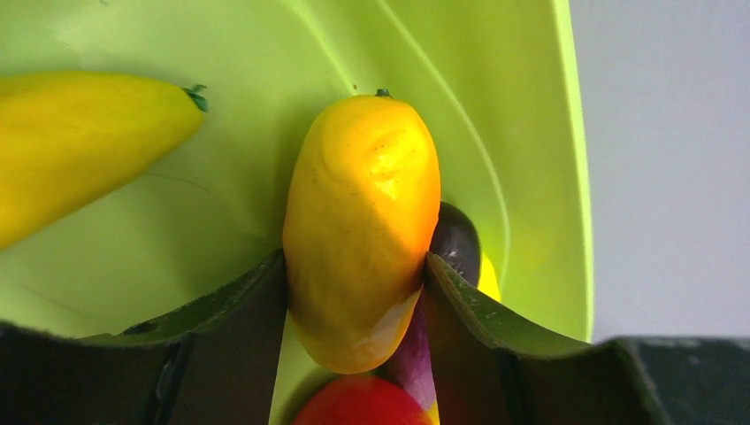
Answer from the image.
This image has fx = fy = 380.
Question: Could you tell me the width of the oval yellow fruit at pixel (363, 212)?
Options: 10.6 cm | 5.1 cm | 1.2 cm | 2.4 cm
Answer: 5.1 cm

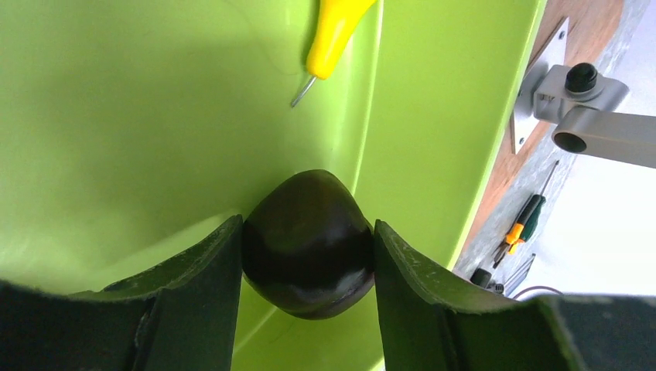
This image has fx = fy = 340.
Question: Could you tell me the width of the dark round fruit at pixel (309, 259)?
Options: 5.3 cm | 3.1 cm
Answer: 5.3 cm

